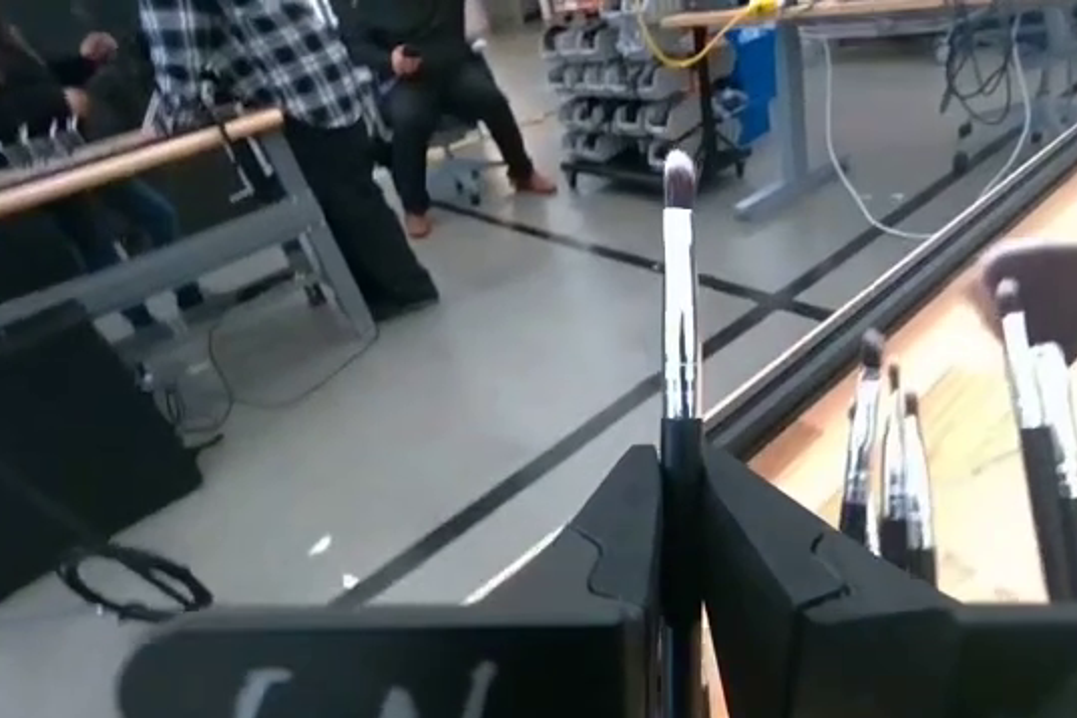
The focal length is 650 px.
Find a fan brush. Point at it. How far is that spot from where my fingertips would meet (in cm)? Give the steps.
Where the fingertips would meet: pixel (682, 481), depth ≈ 11.0 cm
Fan brush: pixel (1053, 282), depth ≈ 16.5 cm
Ahead = object depth − fingertip depth = 16.5 − 11.0 = 5.5 cm
Right of the fingertips ≈ 10.0 cm
Down from the fingertips ≈ -4.1 cm
Distance = √(ahead² + right² + down²) = √(5.5² + 10.0² + (-4.1)²) = 12.1 cm
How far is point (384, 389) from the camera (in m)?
2.066
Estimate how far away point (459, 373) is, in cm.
205.9
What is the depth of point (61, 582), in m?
1.591
